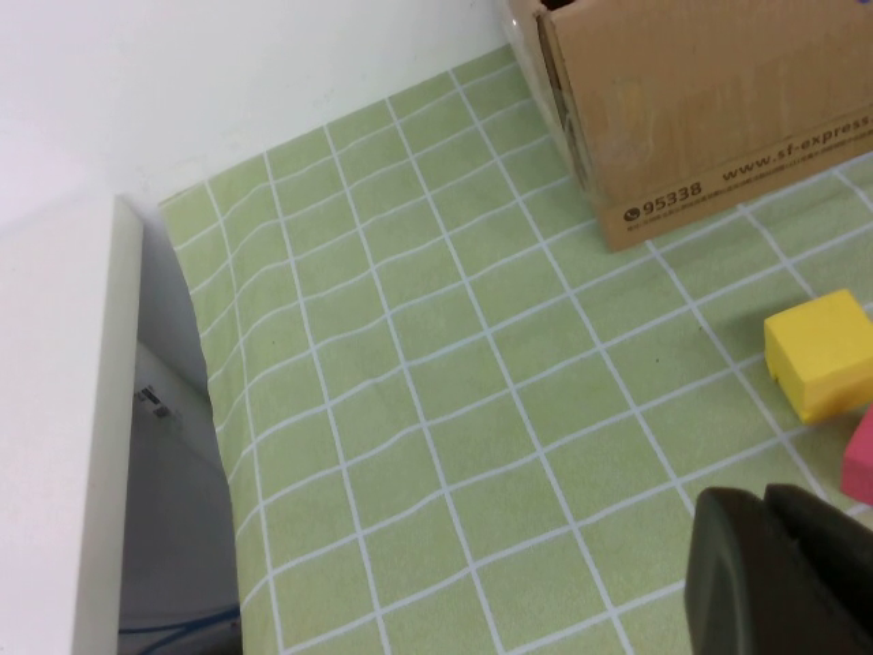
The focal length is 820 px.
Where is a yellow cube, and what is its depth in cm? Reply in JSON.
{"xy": [820, 340], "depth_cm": 34.0}
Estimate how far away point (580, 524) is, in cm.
36.6
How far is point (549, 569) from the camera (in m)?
0.358
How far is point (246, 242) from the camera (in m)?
0.557
